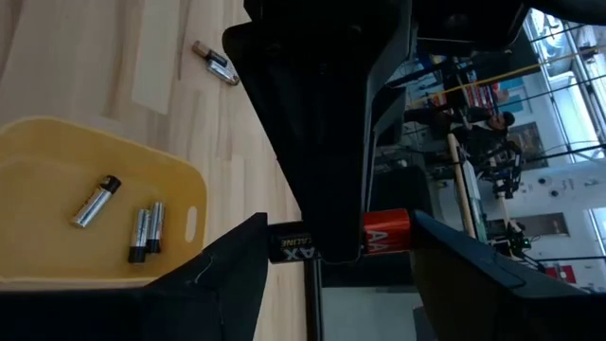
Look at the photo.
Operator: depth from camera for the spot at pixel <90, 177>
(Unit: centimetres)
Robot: 26.5 centimetres
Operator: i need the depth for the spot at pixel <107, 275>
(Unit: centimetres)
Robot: 26.1 centimetres
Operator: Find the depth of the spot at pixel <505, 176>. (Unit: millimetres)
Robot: 2969 millimetres
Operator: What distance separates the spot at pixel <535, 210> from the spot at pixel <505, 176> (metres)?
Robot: 1.112 metres
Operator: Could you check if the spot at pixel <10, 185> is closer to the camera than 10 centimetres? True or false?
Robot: false
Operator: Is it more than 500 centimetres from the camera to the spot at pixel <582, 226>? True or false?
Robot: false
